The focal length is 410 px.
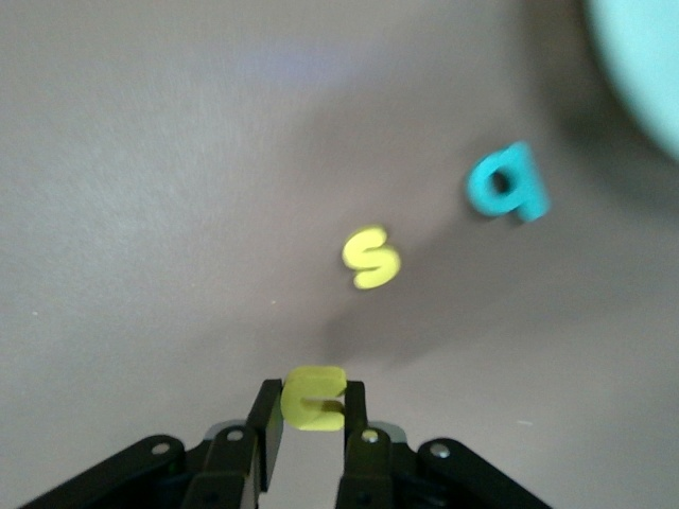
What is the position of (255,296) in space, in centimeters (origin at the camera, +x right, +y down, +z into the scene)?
(-3.9, 1.8, 18.3)

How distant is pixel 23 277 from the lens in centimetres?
18.0

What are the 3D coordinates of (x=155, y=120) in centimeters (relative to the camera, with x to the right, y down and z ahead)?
(-7.4, -5.4, 16.1)

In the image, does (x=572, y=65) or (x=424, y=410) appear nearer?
(x=572, y=65)

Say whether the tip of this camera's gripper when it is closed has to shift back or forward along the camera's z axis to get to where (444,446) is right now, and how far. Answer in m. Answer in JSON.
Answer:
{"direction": "back", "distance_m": 0.055}

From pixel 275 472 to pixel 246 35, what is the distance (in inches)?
8.02

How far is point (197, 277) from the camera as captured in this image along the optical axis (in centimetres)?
18.0

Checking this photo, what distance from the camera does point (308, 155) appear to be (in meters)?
0.166

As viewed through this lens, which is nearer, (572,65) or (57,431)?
(572,65)

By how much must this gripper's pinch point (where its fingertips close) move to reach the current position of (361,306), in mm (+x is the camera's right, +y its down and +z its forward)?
(19, -37, 22)

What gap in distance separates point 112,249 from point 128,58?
7.8 cm

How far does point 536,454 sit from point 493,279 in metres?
0.102

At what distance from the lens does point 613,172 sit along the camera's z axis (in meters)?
0.169

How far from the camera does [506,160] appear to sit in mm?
159

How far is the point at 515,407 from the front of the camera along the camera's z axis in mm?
202

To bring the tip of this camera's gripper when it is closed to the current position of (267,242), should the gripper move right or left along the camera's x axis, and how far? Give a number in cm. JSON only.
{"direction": "left", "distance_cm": 2.1}

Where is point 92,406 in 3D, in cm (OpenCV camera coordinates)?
(-12.2, 7.4, 19.9)

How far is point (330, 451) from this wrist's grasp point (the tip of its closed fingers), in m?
0.060

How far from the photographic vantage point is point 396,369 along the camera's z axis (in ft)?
0.640

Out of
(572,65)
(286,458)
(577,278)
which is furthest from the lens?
(286,458)

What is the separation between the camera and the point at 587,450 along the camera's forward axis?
0.690 ft

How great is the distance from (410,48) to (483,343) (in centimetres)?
13.1

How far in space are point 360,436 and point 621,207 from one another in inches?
5.74

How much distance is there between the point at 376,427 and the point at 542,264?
0.358 ft

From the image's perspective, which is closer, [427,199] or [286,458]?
[427,199]

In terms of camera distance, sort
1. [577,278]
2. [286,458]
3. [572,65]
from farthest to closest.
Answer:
[286,458]
[577,278]
[572,65]

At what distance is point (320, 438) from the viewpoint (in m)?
0.206
